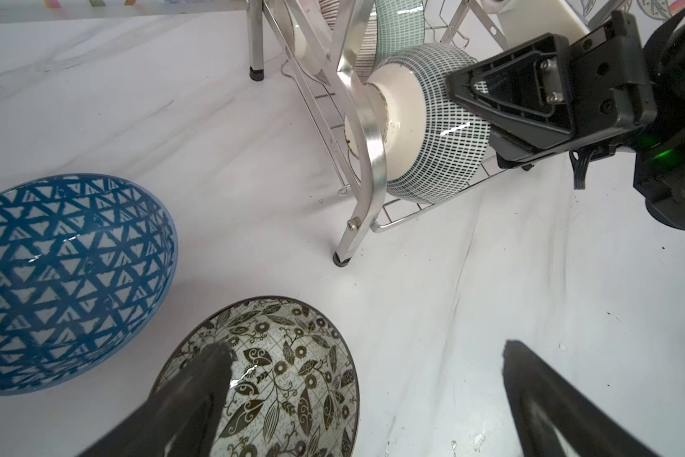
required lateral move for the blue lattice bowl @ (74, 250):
left
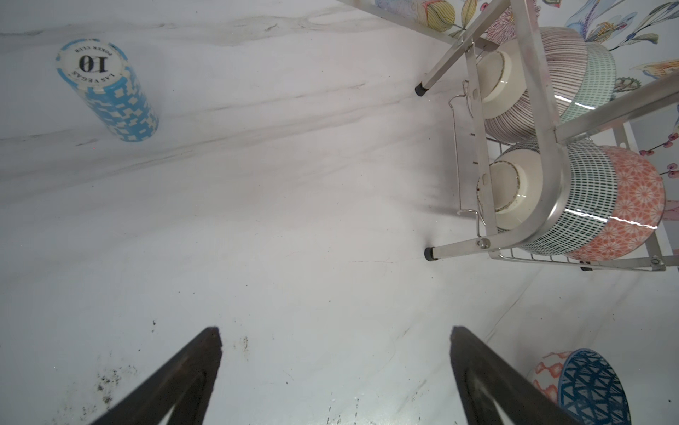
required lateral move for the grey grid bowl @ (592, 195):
right
